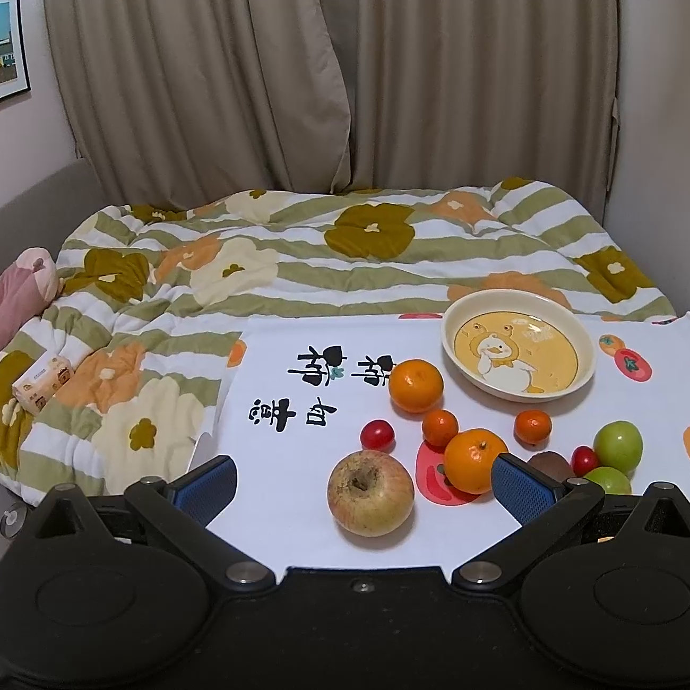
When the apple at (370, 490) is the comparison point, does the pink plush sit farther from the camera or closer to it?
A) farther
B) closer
A

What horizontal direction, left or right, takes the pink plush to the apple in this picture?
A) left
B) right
B

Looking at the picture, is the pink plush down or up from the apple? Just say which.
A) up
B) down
A

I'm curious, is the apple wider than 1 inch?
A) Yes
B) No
A

